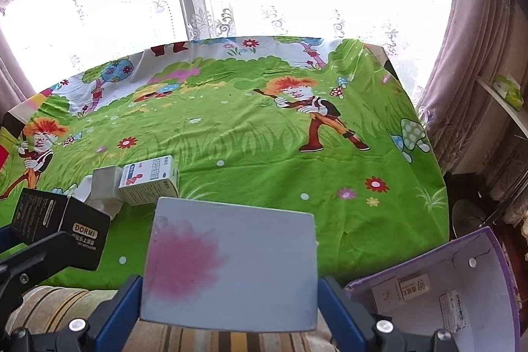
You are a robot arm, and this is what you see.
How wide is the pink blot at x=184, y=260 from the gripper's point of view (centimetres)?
3.6cm
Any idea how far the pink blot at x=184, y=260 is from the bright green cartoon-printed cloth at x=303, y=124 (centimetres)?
32.1cm
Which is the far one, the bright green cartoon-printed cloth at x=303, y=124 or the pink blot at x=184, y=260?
the bright green cartoon-printed cloth
